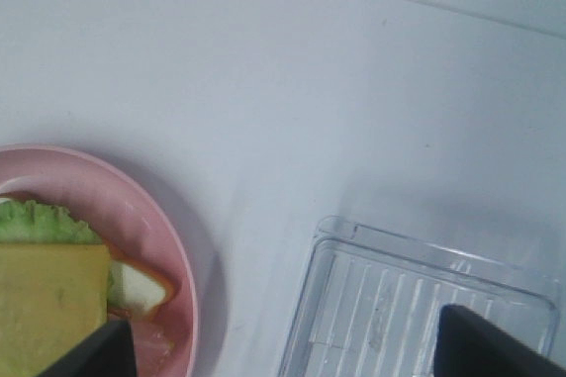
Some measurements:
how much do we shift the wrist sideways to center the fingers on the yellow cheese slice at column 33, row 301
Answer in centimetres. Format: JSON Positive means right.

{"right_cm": -13.8}

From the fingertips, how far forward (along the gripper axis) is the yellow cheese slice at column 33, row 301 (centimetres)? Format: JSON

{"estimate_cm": 15.5}

